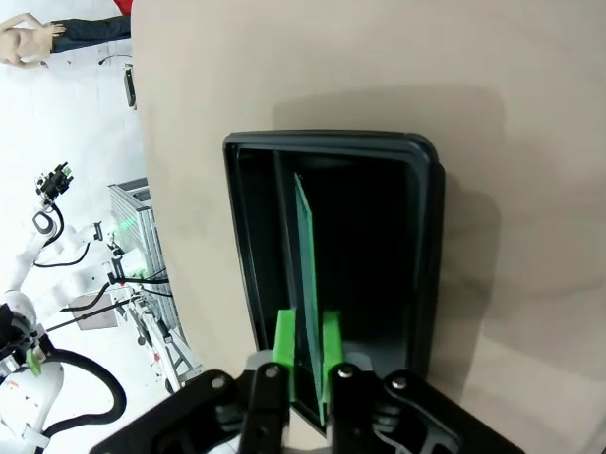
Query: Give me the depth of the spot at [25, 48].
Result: 1.65 meters
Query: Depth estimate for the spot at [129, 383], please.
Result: 2.98 meters
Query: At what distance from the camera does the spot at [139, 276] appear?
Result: 1.46 meters
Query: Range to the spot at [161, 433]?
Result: 0.08 meters
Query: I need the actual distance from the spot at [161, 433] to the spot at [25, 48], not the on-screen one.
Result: 2.78 meters
